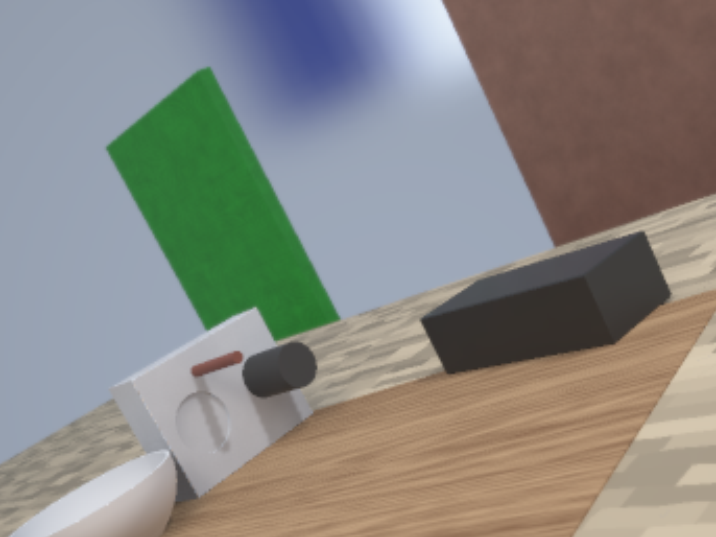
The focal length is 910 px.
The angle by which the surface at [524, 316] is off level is 90 degrees.
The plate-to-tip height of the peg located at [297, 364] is 0.039 metres.
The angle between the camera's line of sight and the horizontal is 5 degrees.
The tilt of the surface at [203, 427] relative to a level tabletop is 90 degrees.
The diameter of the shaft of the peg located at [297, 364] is 0.028 metres.
